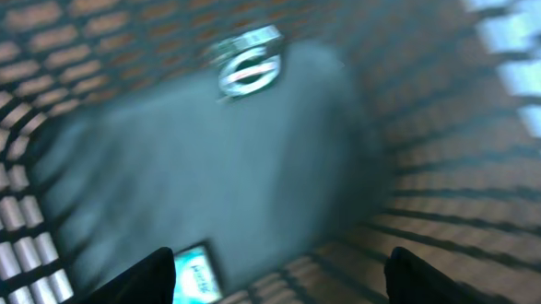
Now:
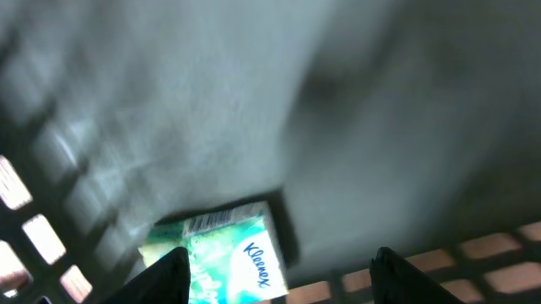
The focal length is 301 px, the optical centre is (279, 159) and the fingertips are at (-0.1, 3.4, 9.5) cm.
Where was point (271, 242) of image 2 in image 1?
[208, 268]
